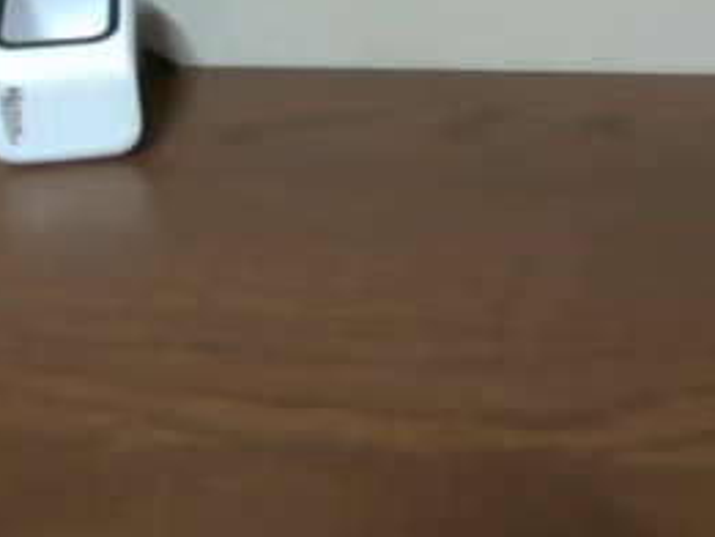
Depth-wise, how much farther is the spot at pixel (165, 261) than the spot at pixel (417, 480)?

11.1 centimeters

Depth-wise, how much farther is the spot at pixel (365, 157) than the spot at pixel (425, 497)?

19.7 centimeters

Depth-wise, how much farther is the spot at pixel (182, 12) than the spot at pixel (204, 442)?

26.9 centimeters

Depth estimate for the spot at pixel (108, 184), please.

48.6 centimeters

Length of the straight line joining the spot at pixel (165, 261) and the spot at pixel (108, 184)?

8.7 centimeters

